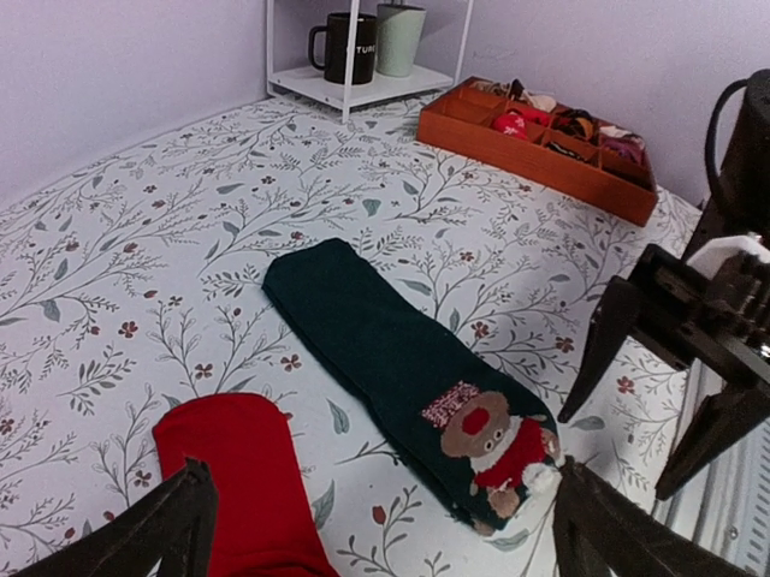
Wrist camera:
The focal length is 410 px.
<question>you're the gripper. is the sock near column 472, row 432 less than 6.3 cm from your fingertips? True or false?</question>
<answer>false</answer>
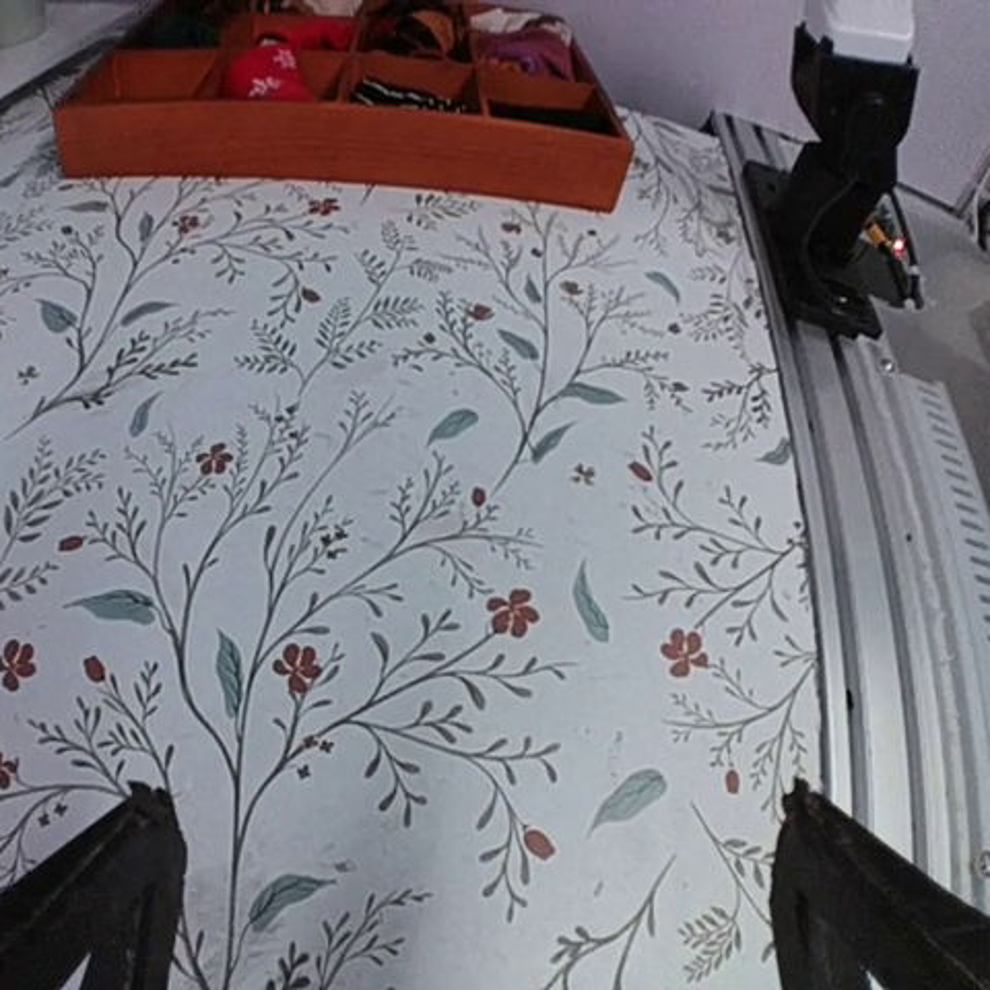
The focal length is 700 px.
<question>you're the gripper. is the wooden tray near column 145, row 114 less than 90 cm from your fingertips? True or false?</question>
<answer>true</answer>
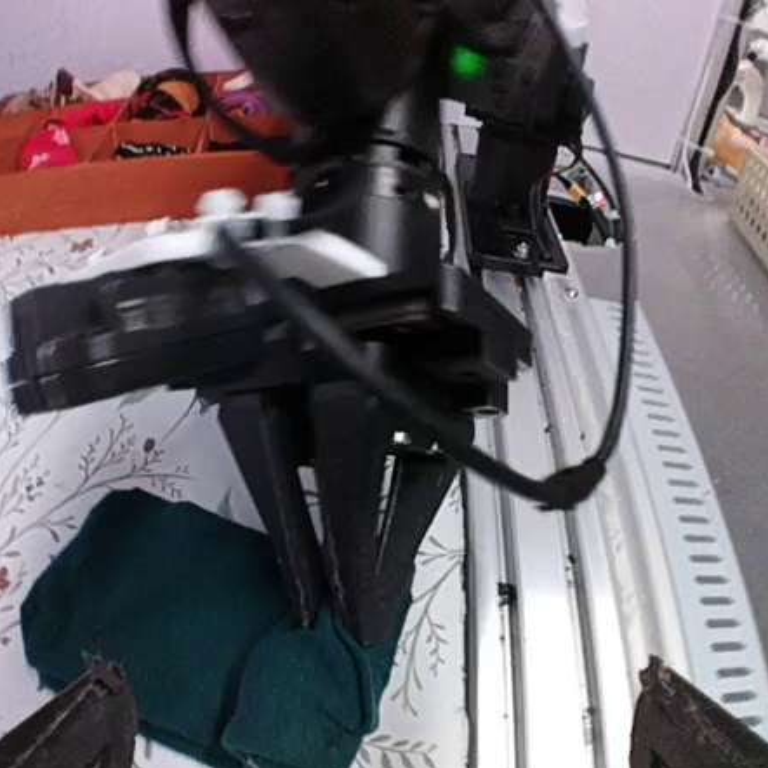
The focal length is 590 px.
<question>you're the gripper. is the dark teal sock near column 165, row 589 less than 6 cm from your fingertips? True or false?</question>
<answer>false</answer>
